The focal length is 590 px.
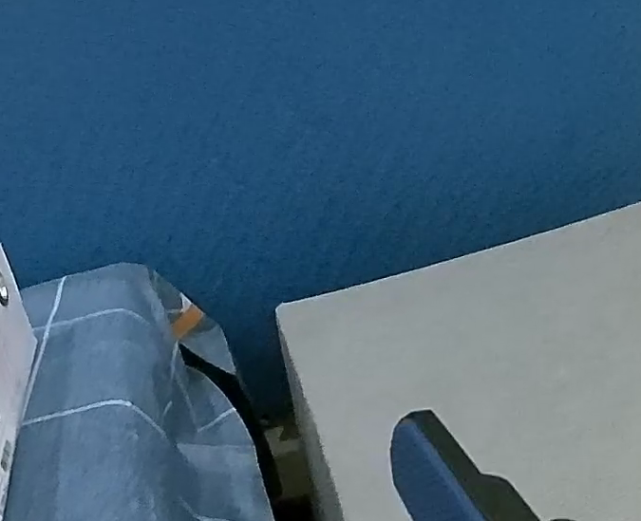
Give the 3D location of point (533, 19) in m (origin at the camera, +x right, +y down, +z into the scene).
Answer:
(0.230, -0.237, 0.535)

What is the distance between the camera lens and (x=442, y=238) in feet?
1.981

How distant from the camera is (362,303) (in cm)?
42.9

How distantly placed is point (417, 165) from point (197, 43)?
0.787 feet

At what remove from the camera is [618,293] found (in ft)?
1.216

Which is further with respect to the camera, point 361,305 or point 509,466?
point 361,305

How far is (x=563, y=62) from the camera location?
1.835ft

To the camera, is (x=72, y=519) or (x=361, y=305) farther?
(x=361, y=305)

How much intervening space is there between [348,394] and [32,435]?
0.177 metres

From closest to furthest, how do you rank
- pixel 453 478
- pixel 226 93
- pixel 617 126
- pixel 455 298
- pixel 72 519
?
pixel 453 478 < pixel 72 519 < pixel 455 298 < pixel 226 93 < pixel 617 126

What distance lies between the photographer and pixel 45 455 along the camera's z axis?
0.254m

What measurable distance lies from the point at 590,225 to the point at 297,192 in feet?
0.901

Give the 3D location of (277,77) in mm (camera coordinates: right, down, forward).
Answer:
(-34, -164, 507)

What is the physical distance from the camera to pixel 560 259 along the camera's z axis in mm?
432

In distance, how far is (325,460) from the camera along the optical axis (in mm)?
285

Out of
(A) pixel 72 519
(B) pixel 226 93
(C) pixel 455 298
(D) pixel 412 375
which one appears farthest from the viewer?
(B) pixel 226 93

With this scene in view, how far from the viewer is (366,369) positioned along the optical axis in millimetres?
352

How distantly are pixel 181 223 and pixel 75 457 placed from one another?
1.039ft

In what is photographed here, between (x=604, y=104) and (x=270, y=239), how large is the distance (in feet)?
1.333

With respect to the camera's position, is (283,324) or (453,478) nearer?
(453,478)

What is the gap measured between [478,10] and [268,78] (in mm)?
221

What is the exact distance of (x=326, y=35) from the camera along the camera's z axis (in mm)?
502

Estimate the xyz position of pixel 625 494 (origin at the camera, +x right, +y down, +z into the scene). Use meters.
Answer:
(0.143, 0.101, 0.221)
